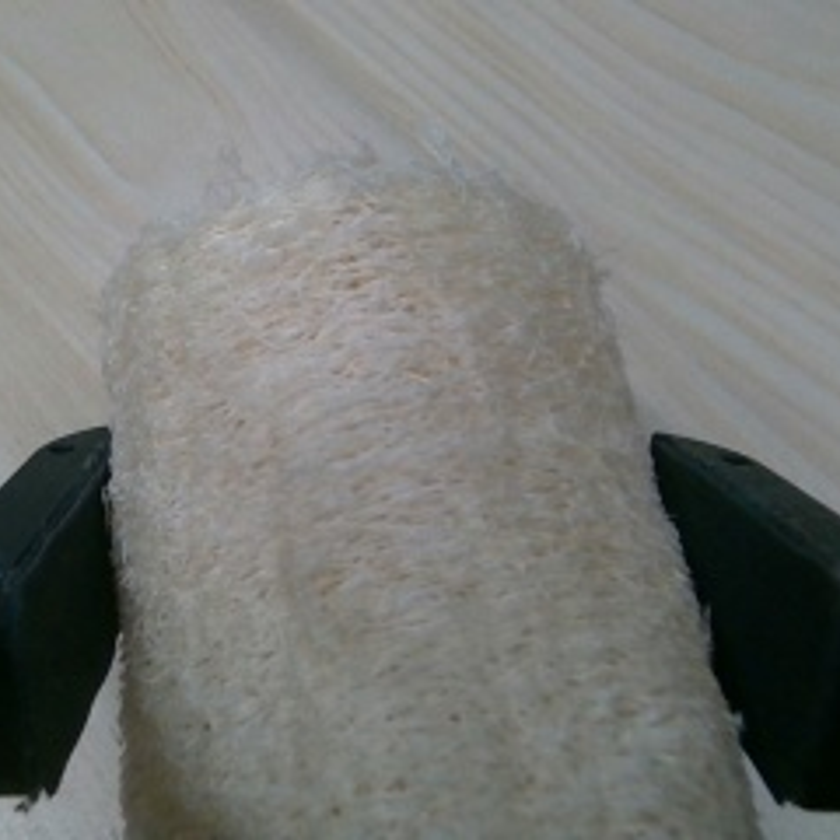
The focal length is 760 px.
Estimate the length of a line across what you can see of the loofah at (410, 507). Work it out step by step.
True size ≈ 5.6 cm
Endpoints: (116, 520), (654, 498)
Size in pixels = sqrt((654 - 116)^2 + (520 - 498)^2) = 538 px
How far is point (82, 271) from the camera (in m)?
0.155
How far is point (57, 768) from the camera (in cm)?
7.4
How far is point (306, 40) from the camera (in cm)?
18.1
